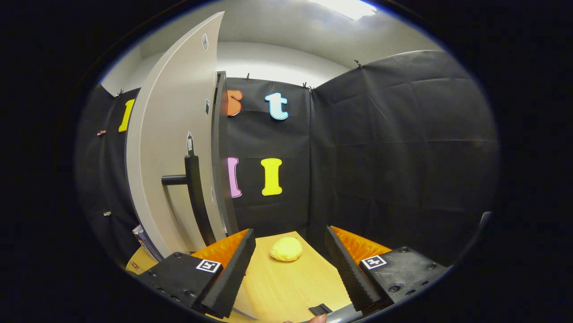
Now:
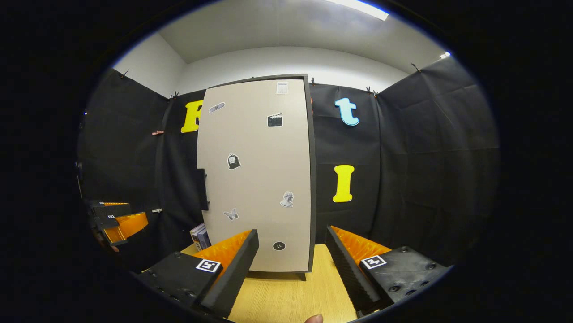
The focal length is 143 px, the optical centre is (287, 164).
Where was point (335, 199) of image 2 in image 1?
[264, 192]
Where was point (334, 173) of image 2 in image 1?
[261, 167]
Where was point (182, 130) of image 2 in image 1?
[119, 129]
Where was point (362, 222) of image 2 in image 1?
[297, 214]
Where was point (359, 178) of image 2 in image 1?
[288, 171]
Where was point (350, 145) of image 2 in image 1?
[277, 139]
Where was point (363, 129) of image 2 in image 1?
[292, 123]
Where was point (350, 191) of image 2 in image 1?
[279, 184]
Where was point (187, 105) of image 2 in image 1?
[127, 103]
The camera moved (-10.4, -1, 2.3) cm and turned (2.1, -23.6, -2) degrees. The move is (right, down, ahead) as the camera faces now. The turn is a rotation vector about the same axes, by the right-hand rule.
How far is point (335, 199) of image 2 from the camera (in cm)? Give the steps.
Same point in image 1: (264, 192)
Lens distortion: too large to triangulate
Depth ≈ 98.1 cm
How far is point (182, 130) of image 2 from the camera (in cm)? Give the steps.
Same point in image 1: (119, 129)
Lens distortion: too large to triangulate
Depth ≈ 81.9 cm
